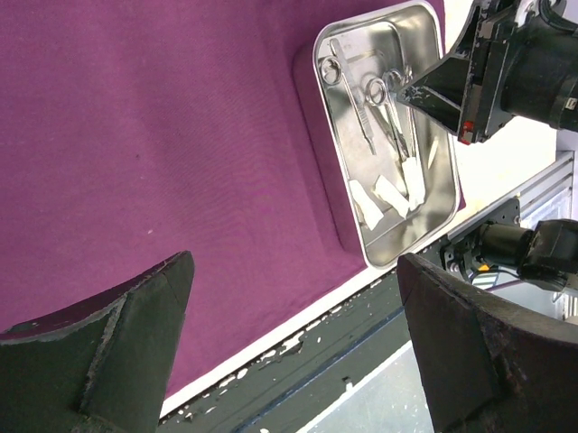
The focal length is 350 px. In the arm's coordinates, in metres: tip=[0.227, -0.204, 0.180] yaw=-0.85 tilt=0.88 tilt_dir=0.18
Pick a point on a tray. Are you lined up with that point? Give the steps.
Tray: at (398, 36)
Going straight down, the gripper lands at: (190, 214)
Gap right in the image ≈ 0.227 m
Gap up in the image ≈ 0.176 m
Image right, in the arm's axes = (cos(yaw), sin(yaw)) = (cos(-0.85), sin(-0.85)) = (0.660, -0.751)
Image up, in the arm's axes = (-sin(yaw), cos(yaw)) = (0.751, 0.660)
Move = gap right * image right + gap up * image up = 0.227 * (0.660, -0.751) + 0.176 * (0.751, 0.660) = (0.282, -0.054) m
Target = tip + move = (0.227, -0.204) + (0.282, -0.054) = (0.509, -0.258) m
Distance to move = sqrt(0.282^2 + (-0.054)^2) = 0.287 m
Lined up (within 0.02 m)? 0.287 >= 0.02, so no
